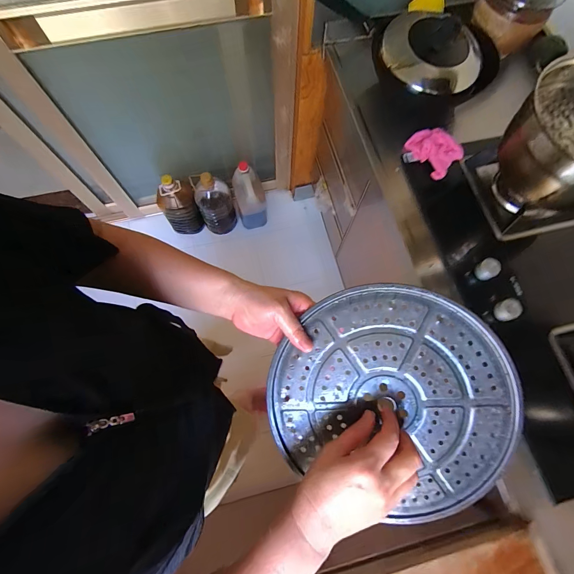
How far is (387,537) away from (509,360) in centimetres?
49.7

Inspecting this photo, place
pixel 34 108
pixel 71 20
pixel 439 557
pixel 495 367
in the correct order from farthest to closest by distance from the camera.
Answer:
pixel 34 108, pixel 71 20, pixel 439 557, pixel 495 367

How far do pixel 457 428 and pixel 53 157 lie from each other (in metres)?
1.53

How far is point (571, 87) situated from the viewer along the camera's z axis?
590 millimetres

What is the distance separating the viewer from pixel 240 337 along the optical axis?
121.9cm

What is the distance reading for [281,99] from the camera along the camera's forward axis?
1099mm

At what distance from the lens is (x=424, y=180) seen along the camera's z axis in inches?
36.29

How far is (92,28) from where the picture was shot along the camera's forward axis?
760mm

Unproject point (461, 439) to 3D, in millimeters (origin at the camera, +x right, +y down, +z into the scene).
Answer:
(195, 170, 340)

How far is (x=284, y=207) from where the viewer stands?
5.173ft

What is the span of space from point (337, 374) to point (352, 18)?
0.95 m

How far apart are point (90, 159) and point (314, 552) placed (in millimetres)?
1428

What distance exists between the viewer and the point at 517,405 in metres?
0.33

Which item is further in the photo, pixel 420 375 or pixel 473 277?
pixel 473 277

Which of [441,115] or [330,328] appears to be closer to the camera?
[330,328]

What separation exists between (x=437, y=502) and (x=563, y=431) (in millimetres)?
666

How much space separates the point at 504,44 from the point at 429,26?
25.8 cm

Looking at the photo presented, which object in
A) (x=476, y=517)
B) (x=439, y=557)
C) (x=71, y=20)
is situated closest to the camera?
(x=439, y=557)

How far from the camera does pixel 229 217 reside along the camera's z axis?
1437 mm

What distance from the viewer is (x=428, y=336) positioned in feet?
1.12

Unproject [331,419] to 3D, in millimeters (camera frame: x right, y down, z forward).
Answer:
(54, 161, 369)

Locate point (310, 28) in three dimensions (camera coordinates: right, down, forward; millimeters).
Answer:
(68, -733, 861)
